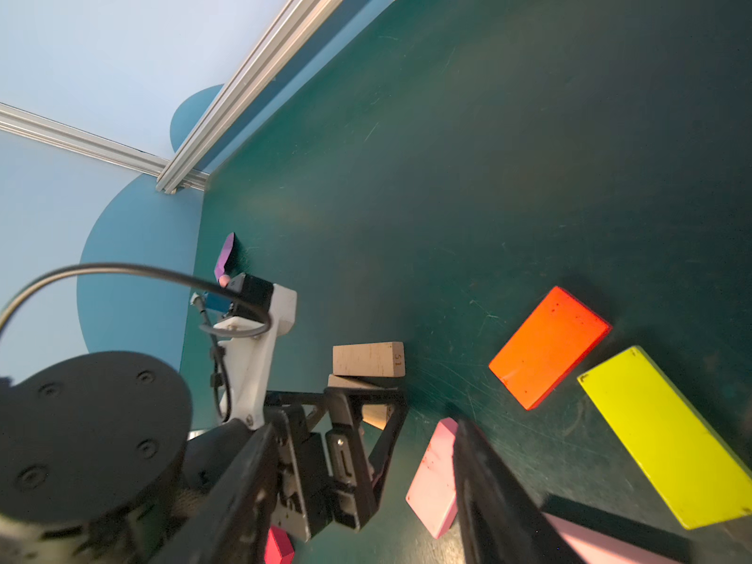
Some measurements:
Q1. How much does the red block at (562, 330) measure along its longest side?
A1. 5.9 centimeters.

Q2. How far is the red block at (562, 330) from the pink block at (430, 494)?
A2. 13.1 centimeters.

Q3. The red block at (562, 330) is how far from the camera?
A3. 16.7 centimeters.

